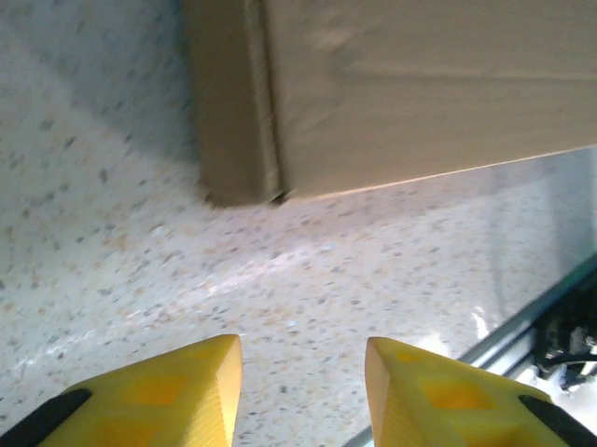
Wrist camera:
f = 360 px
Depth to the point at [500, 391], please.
6.4 cm

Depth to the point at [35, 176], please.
11.3 cm

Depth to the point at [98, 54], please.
11.6 cm

